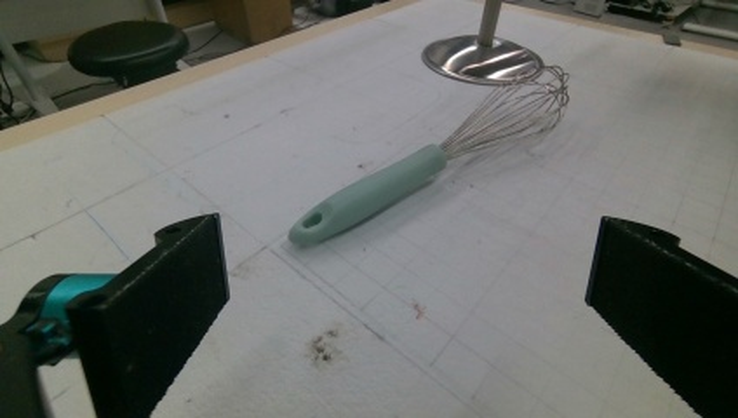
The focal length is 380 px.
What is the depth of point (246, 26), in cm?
200.2
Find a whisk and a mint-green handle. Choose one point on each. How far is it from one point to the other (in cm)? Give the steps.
Whisk: pixel (521, 108), depth ≈ 38.7 cm
Mint-green handle: pixel (383, 187), depth ≈ 26.3 cm
Offset in the image plane ≈ 17.1 cm
Depth offset = 38.7 - 26.3 = 12.4 cm
Distance = √(offset in the image plane² + depth offset²) = √(17.1² + 12.4²) = 21.1 cm
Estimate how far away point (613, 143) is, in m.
0.34
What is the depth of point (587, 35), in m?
0.55
